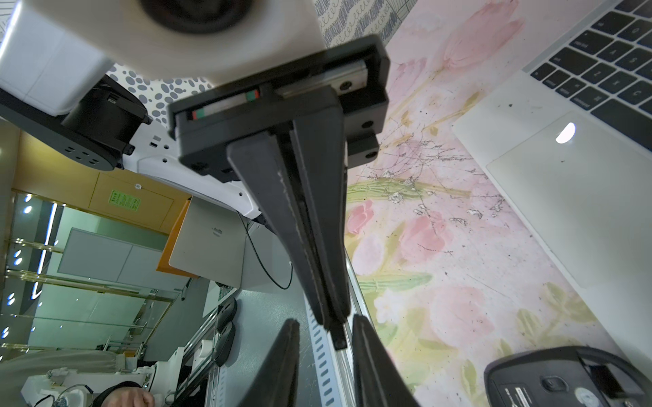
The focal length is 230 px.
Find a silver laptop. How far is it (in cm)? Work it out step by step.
Position in the image: (209, 246)
Endpoints: (180, 230), (243, 253)
Size in the image = sqrt((243 - 180)^2 + (253 - 230)^2) = 67 px
True size ≈ 20.6 cm
Distance = focal length * true size / size in the image = 230 * 20.6 / 67 = 70.7 cm
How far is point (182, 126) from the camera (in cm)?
9.8
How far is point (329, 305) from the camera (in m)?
0.096
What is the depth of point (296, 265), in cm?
9.3
